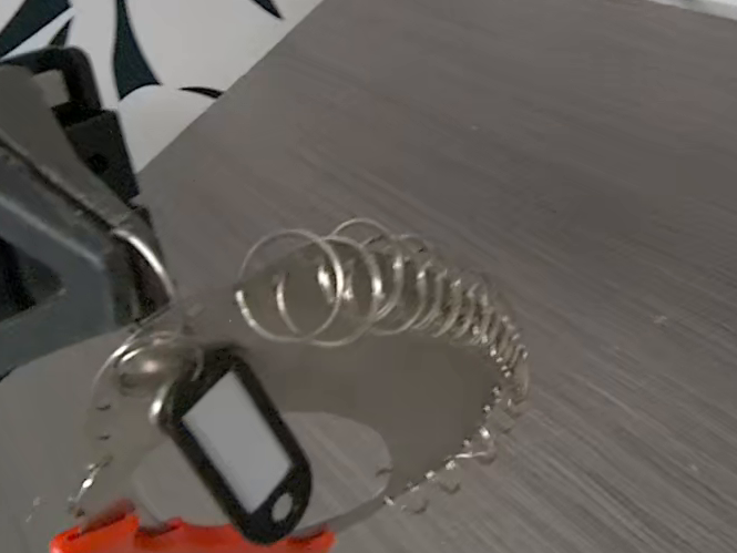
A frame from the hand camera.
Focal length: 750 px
Operator: Which of the point at (419, 184) and the point at (695, 425) is at the greater distance from the camera?
Robot: The point at (419, 184).
Operator: Work out how much farther the point at (624, 89) lies from the camera than the point at (241, 356) does.
Robot: About 33.2 cm.
Operator: distance camera the point at (636, 90)
Robot: About 48.7 cm.
Operator: How far does the point at (717, 159) lie from the point of view of this shot?
Robot: About 42.8 cm.
Operator: Find the distance between the point at (696, 173) and the camera.
Robot: About 43.0 cm.
Operator: Say how far the point at (419, 184) is from the point at (696, 173).
Robot: About 18.6 cm.
